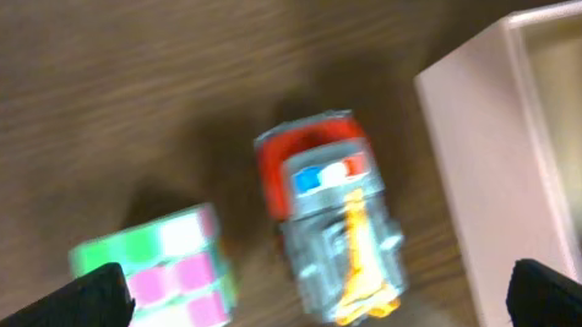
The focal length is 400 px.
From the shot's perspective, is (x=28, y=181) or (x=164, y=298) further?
(x=28, y=181)

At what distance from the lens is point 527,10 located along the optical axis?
267 millimetres

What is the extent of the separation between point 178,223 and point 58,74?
0.438 feet

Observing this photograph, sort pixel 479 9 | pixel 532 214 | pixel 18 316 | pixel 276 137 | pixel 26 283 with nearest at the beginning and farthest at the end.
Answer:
1. pixel 18 316
2. pixel 532 214
3. pixel 276 137
4. pixel 26 283
5. pixel 479 9

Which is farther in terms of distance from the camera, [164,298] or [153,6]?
[153,6]

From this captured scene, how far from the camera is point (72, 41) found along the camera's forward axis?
0.821 ft

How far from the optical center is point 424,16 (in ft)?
0.862

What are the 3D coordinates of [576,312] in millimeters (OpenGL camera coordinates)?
(52, -27, -69)

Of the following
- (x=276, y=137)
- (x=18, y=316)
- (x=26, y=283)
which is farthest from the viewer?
(x=26, y=283)

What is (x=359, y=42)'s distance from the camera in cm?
26.0

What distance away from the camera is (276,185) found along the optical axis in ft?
0.661

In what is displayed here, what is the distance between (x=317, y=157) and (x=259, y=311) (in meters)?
0.118

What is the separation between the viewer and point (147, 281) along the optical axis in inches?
7.53

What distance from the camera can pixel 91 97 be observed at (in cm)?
25.0

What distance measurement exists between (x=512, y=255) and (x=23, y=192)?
0.276 meters

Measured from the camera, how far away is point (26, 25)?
9.82 inches

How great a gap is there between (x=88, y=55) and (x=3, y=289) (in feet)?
0.471

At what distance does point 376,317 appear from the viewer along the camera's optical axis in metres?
0.252

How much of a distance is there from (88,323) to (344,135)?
0.141 metres

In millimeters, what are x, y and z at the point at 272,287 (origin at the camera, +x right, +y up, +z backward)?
(-11, -76, -250)

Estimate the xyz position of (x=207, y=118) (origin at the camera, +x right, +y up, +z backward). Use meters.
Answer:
(-0.051, 0.029, -0.252)

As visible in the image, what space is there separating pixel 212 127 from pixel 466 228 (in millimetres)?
171

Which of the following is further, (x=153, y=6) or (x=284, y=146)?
(x=153, y=6)
